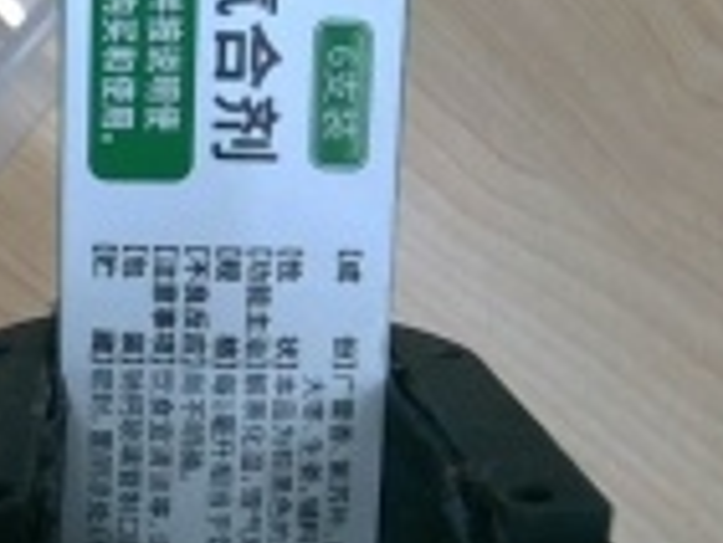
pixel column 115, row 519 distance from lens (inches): 3.6
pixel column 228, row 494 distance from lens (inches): 3.7
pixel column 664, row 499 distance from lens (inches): 13.4
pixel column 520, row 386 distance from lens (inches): 13.1
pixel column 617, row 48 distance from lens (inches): 13.6
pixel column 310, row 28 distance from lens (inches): 3.6
